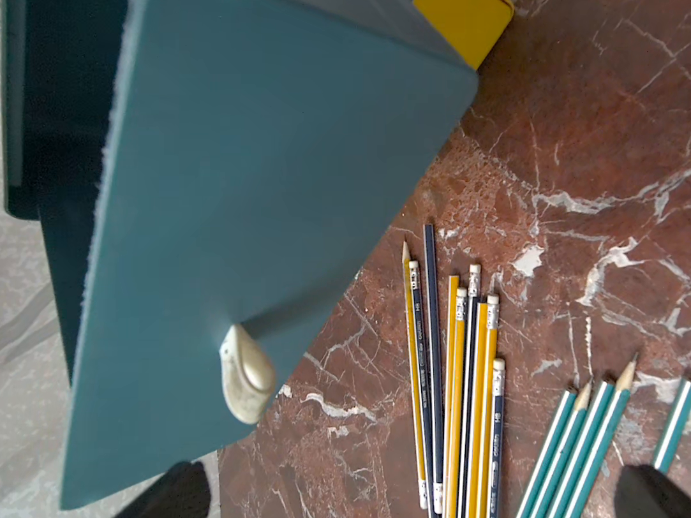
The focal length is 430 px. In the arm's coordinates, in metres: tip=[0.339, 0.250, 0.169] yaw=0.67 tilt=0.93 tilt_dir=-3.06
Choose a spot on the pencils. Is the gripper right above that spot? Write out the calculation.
Pencils: at (464, 425)
Going straight down, the gripper lands at: (668, 352)
Error right in the picture ≈ -0.117 m
Error up in the picture ≈ -0.068 m
Picture right, in the arm's axes = (cos(yaw), sin(yaw)) = (cos(0.67), sin(0.67)) = (0.784, 0.621)
Picture up, in the arm's axes = (-sin(yaw), cos(yaw)) = (-0.621, 0.784)
Move = error right * picture right + error up * picture up = -0.117 * (0.784, 0.621) + (-0.068) * (-0.621, 0.784) = (-0.050, -0.126) m
New position = tip + move = (0.339, 0.250) + (-0.050, -0.126) = (0.289, 0.124) m
Distance to move = sqrt((-0.050)^2 + (-0.126)^2) = 0.136 m
Lined up (within 0.02 m)? 0.136 >= 0.02, so no
